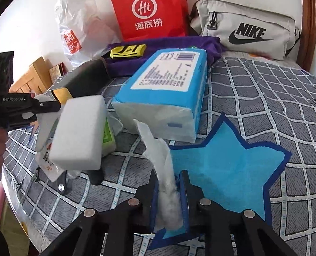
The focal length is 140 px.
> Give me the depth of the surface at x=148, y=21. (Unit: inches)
14.9 in
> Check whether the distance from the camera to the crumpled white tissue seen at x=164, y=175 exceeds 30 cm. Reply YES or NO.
NO
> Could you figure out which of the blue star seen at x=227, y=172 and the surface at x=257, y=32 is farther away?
The surface at x=257, y=32
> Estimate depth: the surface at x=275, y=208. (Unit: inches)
3.3 in
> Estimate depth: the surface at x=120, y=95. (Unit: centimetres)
15.5 cm
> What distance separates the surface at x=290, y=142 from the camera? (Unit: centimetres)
12.1 cm
